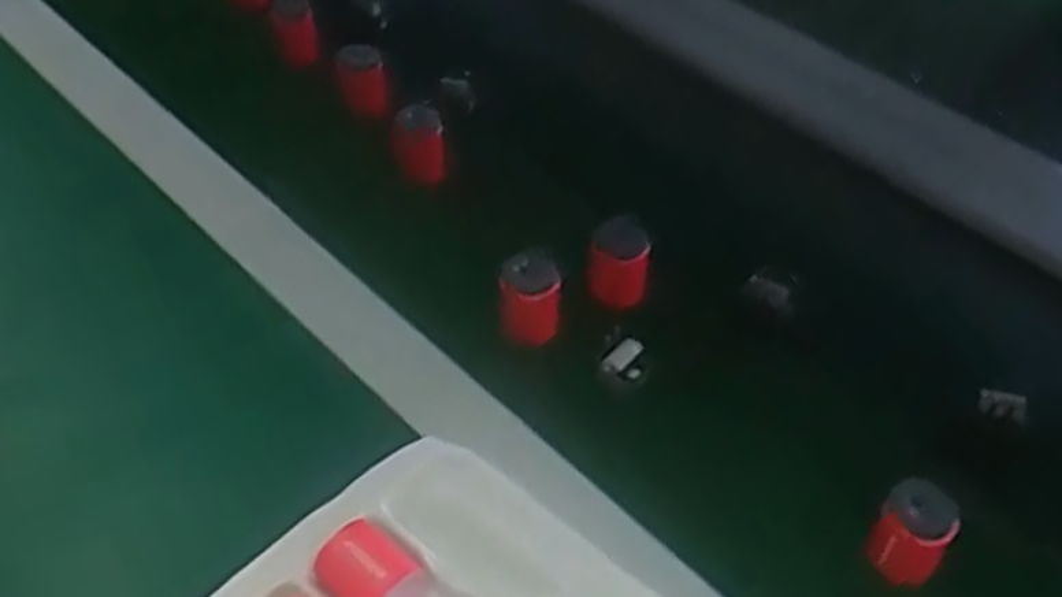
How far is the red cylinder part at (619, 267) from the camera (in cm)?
57.6
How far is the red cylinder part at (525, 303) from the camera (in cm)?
55.0
